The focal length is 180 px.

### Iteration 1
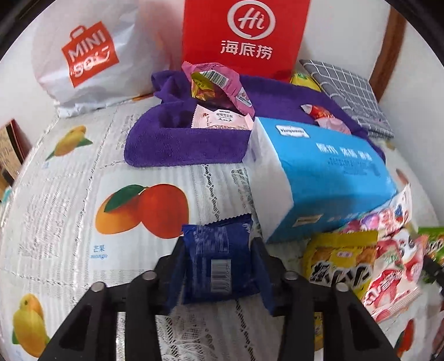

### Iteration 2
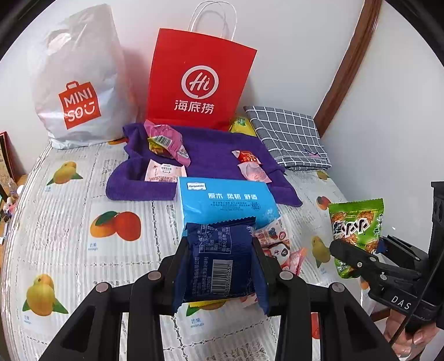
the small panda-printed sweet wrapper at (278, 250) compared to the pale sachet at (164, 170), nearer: The small panda-printed sweet wrapper.
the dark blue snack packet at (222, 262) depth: 10cm.
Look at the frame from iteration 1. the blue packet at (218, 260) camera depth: 10cm.
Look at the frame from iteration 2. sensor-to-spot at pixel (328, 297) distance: 6cm.
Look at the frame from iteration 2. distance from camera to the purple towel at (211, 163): 40cm.
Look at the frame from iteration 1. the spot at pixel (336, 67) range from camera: 37cm.
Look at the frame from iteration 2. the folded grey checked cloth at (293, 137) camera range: 58cm.
